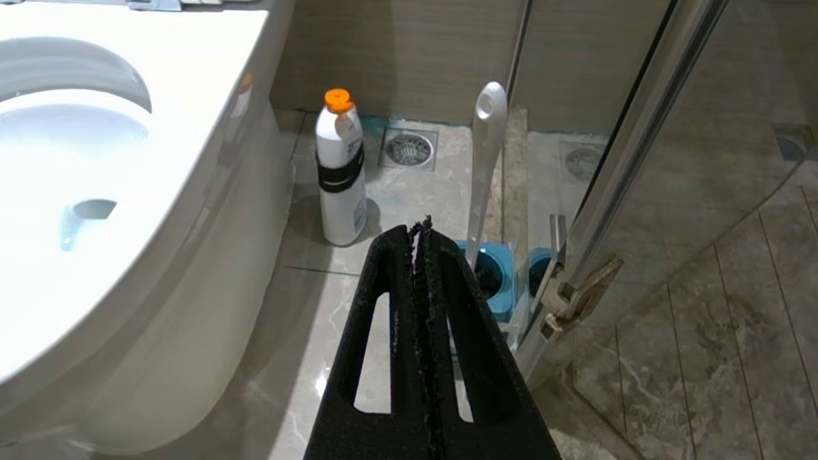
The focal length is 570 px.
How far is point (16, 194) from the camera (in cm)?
63.8
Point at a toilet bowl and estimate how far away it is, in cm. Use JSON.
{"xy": [41, 174], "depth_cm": 65.0}
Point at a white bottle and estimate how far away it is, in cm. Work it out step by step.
Pixel: (339, 156)
Edges: (318, 168), (363, 165)
Span in the image = sqrt((363 - 318)**2 + (168 - 165)**2) = 45 px
True span ~ 6.4 cm
Distance from the camera = focal length * true span / span in the image = 570 * 6.4 / 45 = 81.1 cm
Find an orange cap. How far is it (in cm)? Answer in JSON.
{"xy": [339, 103], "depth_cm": 70.5}
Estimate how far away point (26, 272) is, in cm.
61.7
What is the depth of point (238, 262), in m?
0.789
